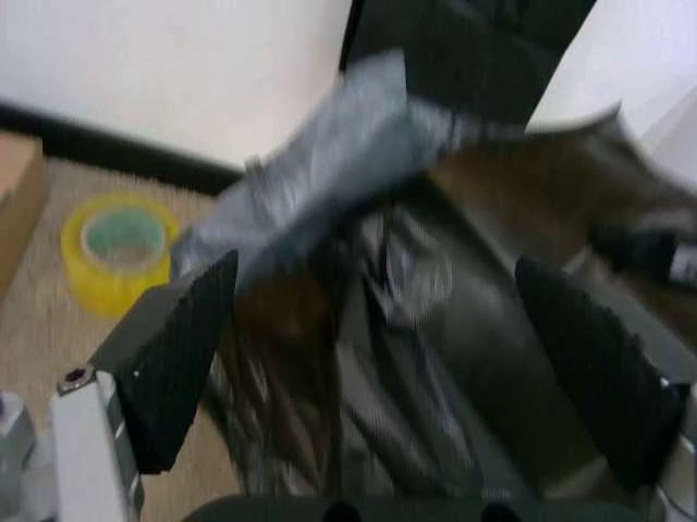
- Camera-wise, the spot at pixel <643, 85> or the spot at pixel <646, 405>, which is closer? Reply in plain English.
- The closer one is the spot at pixel <646, 405>.
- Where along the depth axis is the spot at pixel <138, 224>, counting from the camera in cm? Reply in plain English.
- 44.5cm from the camera.
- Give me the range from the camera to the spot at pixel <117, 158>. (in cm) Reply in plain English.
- 50.3cm.
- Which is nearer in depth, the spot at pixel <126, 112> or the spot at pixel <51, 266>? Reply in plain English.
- The spot at pixel <51, 266>, by the look of it.
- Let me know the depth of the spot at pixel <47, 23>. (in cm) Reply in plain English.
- Around 40.8cm.
